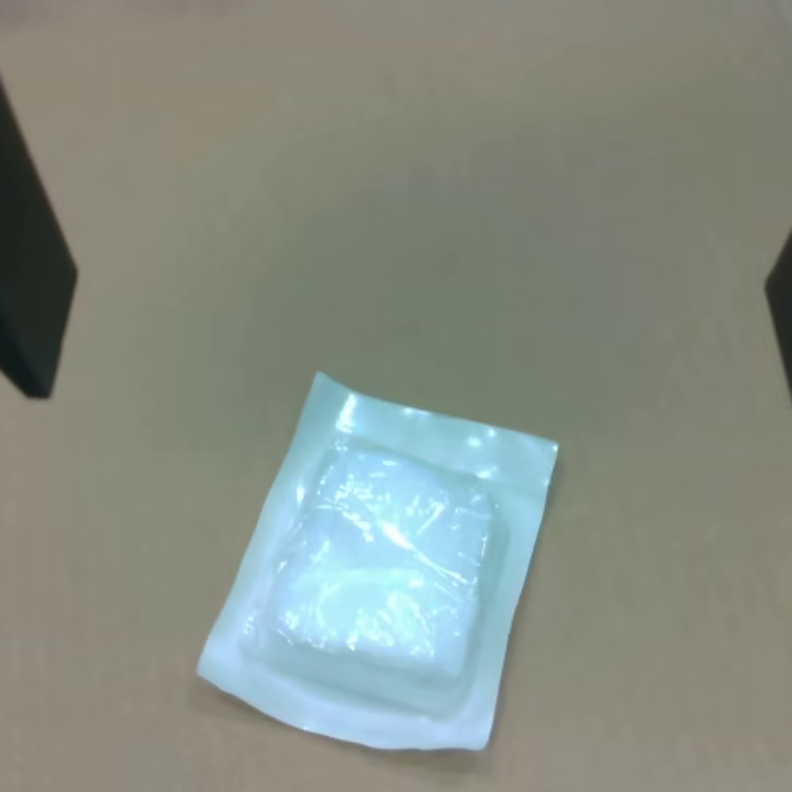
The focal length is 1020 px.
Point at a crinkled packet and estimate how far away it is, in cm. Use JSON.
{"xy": [383, 570], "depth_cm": 23.4}
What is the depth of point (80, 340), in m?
0.29
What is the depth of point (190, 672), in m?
0.25
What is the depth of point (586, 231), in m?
0.31
